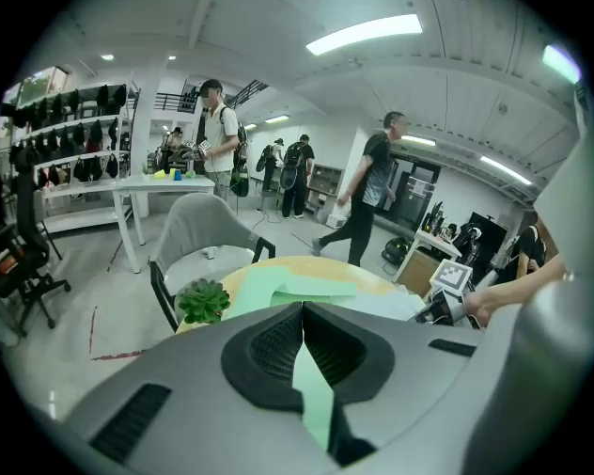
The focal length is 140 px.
- Of the spot at (331, 135) and the spot at (297, 159), which sits deeper in the scene?
= spot at (331, 135)
- How far is the spot at (311, 241) from where the picture was taken, in feet? Digits only.
= 7.4
- What distance separates the spot at (305, 200) from the camera, in feet? Digits only.
= 11.7
- What's nearer the camera in this picture, the spot at (280, 198) or the spot at (344, 272)?
= spot at (344, 272)
- How much distance separates the camera from the spot at (175, 302), in feet? Digits only.
= 1.5
- The spot at (175, 302) and the spot at (297, 159): distance, in feet? Digits only.
= 8.7
